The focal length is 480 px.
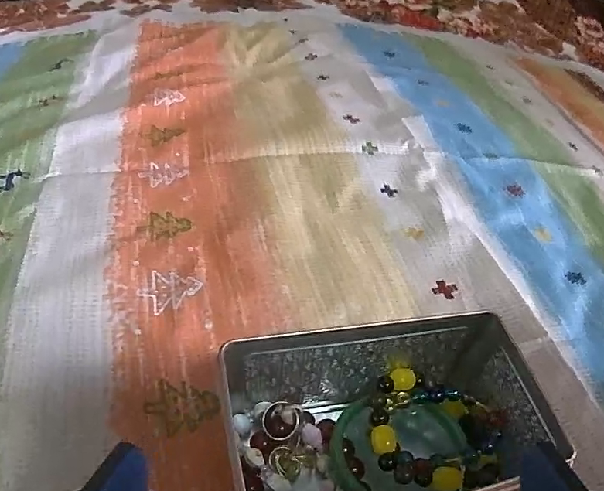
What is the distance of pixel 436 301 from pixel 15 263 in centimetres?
30.3

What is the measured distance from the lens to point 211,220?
356 mm

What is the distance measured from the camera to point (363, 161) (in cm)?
43.6

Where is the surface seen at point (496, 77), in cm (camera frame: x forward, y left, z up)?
(70.3, -31.1, 28.6)

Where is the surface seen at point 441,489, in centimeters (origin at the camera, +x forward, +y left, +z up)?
(19.8, -6.6, -11.5)

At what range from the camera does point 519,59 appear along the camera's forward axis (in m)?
0.820

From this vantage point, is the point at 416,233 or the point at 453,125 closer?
the point at 416,233

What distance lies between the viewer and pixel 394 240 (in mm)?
368

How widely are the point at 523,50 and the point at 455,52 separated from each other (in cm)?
26.5

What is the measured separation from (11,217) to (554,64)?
3.316ft

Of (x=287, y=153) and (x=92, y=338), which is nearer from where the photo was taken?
(x=92, y=338)

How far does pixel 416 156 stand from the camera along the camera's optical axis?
0.456 m

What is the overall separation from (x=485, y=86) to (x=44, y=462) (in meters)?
0.708

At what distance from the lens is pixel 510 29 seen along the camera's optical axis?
935 millimetres

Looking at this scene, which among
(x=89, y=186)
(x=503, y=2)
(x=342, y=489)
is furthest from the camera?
(x=503, y=2)

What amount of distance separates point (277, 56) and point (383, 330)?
19.57 inches

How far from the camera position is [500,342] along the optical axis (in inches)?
8.65

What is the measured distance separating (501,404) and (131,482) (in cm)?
18.8

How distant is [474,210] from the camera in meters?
0.412

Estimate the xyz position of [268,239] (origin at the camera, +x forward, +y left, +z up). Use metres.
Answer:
(0.346, 0.024, 0.005)

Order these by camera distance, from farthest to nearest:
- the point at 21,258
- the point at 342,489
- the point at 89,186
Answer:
the point at 89,186 > the point at 21,258 > the point at 342,489

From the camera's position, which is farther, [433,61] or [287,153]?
[433,61]

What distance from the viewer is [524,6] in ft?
3.244
